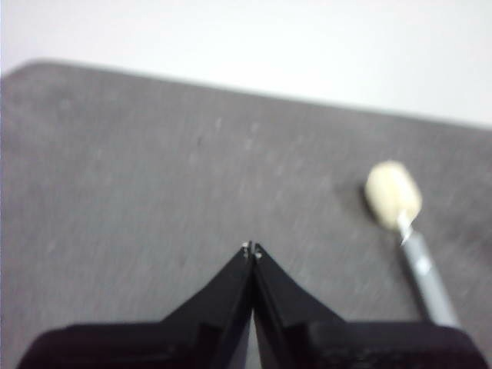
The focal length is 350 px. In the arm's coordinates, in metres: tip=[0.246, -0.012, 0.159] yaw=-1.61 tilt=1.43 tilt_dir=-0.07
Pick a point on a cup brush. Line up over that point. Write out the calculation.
Cup brush: at (403, 231)
Spot straight below the gripper: below the image
Gap right in the image ≈ 0.194 m
Gap up in the image ≈ 0.217 m
Image right, in the arm's axes = (cos(yaw), sin(yaw)) = (cos(-1.61), sin(-1.61)) = (-0.039, -0.999)
Image up, in the arm's axes = (-sin(yaw), cos(yaw)) = (0.999, -0.039)
Move = gap right * image right + gap up * image up = 0.194 * (-0.039, -0.999) + 0.217 * (0.999, -0.039) = (0.209, -0.202) m
Target = tip + move = (0.246, -0.012) + (0.209, -0.202) = (0.455, -0.214) m
Length of the move = sqrt(0.209^2 + (-0.202)^2) = 0.291 m
Lined up to begin with (within 0.02 m)? 0.291 >= 0.02, so no
